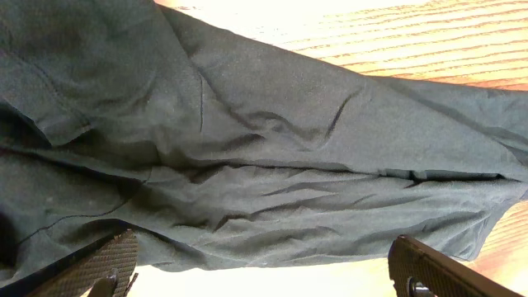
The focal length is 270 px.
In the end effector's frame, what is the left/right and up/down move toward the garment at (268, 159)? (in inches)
Right 0.1 inches, down 1.5 inches.

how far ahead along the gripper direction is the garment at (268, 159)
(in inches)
5.2 inches.

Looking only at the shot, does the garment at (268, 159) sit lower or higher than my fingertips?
Higher.

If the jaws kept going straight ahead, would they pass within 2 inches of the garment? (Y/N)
Y.

